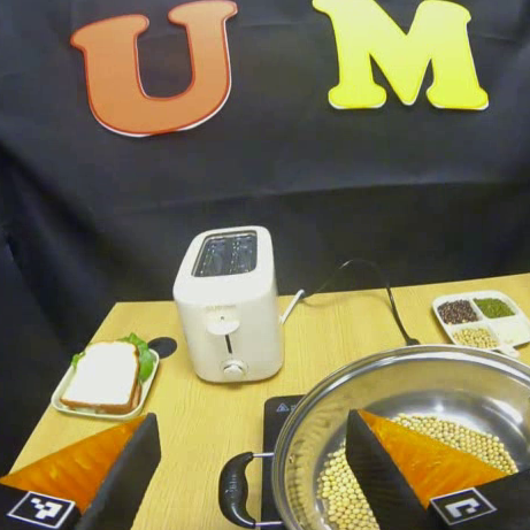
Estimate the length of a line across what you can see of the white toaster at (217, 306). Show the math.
True size ~ 11.3 cm
Endpoints: (178, 311), (277, 301)
Size in the image = sqrt((277 - 178)**2 + (311 - 301)**2) = 100 px
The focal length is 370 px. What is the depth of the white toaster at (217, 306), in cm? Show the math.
Depth = focal length * true size / size in the image = 370 * 11.3 / 100 = 41.8 cm
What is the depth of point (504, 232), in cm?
68.0
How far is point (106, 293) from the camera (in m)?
0.710
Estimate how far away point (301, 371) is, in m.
0.472
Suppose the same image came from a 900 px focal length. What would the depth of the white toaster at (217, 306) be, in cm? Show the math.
Depth = focal length * true size / size in the image = 900 * 11.3 / 100 = 101.7 cm
